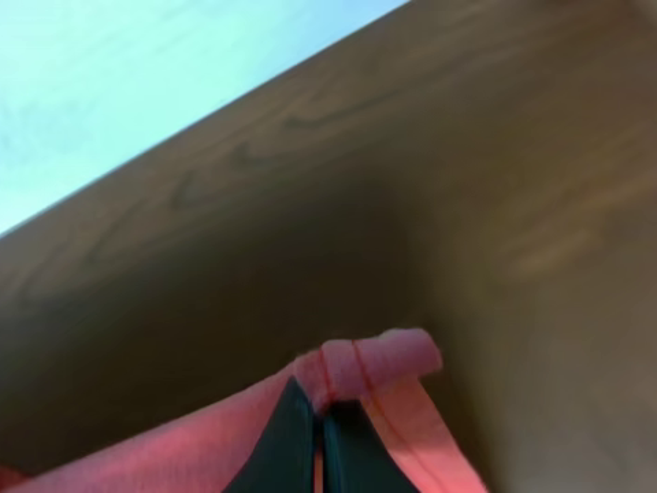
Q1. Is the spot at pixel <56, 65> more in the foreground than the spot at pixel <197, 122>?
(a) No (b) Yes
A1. b

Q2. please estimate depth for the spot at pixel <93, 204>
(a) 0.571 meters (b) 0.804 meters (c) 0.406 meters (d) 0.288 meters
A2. a

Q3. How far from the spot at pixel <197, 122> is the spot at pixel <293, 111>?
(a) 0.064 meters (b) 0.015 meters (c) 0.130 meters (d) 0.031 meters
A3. c

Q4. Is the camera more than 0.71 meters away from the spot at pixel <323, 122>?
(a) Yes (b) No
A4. b

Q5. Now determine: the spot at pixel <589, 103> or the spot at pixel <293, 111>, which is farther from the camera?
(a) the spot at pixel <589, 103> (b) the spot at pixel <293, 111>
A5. b

